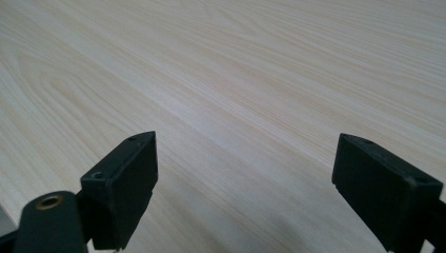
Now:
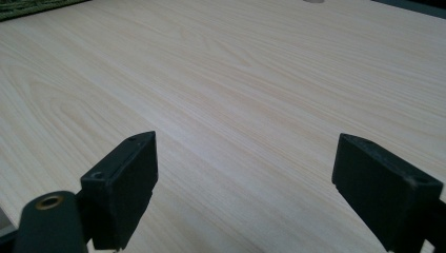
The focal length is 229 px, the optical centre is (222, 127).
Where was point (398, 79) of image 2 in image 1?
[424, 47]
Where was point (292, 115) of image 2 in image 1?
[304, 87]
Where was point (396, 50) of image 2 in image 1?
[422, 14]
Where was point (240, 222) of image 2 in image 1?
[246, 204]
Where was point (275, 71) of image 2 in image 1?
[284, 40]
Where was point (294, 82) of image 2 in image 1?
[305, 52]
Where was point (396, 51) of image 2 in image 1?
[422, 15]
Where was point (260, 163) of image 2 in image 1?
[268, 140]
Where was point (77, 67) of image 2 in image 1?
[68, 40]
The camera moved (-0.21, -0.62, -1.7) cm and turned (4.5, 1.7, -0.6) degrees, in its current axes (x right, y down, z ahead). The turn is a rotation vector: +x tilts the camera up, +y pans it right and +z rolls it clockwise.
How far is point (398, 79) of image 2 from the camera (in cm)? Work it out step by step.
Same point in image 1: (424, 47)
Lens distortion: small
Corrected for the turn = (424, 47) rotated by (-4.5, -1.7, 0.6) degrees = (408, 70)
Shift in x = 408 - 398 = 10 px
Pixels from centre = 408 - 222 = 186 px
Depth = (focal length * move right - pixels from centre * move ahead) / shift = (229 * (-0.21) - 186 * (-1.7)) / 10 = (-48.09 - (-316.2)) / 10 = 268.11 / 10 = 26.8 cm
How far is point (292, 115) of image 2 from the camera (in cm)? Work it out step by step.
Same point in image 1: (304, 87)
Lens distortion: small
Corrected for the turn = (304, 87) rotated by (-4.5, -1.7, 0.6) degrees = (296, 106)
Shift in y = 106 - 115 = -9 px, too small to triangulate
Depth: about 21.1 cm
